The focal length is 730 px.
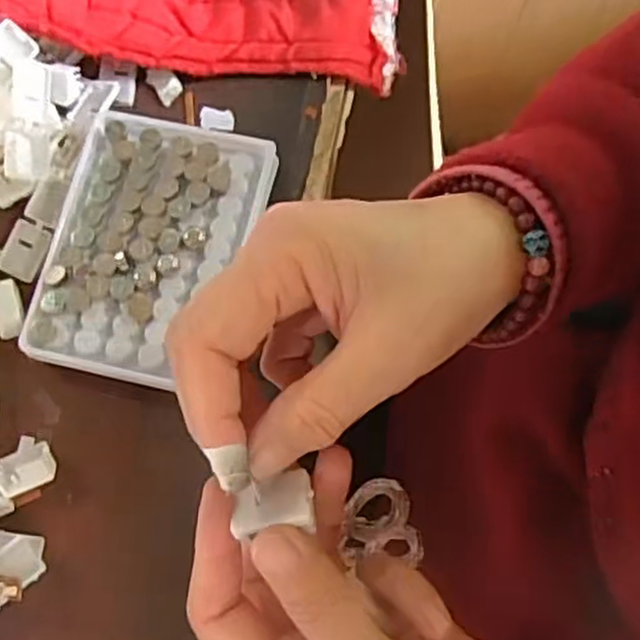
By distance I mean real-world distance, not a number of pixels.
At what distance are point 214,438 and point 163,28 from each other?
263mm

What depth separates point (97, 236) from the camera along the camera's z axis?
34.8 cm

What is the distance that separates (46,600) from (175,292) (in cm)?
15.4

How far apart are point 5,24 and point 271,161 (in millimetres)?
142

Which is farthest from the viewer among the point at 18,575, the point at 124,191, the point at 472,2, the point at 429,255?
the point at 472,2

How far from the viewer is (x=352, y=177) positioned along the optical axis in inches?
29.55

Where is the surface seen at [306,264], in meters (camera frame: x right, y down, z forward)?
(-0.004, -0.016, 0.213)

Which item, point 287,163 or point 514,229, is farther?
point 287,163

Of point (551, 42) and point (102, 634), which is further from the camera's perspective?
point (551, 42)

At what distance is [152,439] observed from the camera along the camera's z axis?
334 mm

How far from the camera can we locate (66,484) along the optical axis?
33.0cm

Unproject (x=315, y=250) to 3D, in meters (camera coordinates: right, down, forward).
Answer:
(-0.002, -0.020, 0.215)

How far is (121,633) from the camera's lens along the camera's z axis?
0.309m

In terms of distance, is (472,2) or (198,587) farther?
(472,2)

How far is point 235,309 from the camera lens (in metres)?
0.212

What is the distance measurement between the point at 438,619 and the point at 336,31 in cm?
29.9

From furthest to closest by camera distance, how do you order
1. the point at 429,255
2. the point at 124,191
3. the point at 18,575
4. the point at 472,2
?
the point at 472,2 → the point at 124,191 → the point at 18,575 → the point at 429,255

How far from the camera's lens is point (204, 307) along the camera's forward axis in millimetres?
214

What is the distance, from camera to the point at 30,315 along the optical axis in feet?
1.108

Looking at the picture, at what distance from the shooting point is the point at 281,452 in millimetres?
222

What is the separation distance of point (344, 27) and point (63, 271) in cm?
19.4

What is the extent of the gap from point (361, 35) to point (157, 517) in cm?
26.9

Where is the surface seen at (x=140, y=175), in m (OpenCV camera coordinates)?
(-0.088, -0.070, 0.358)
